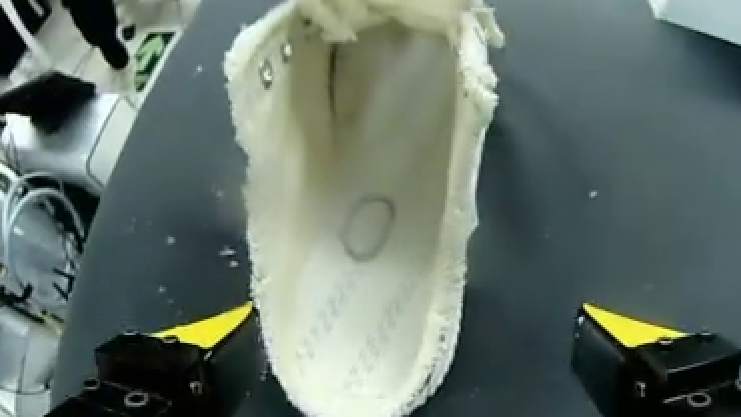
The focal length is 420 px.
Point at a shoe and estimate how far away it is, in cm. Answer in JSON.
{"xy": [359, 193], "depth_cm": 20.9}
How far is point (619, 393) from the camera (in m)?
0.08
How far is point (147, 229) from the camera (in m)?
0.20
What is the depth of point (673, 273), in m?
0.20
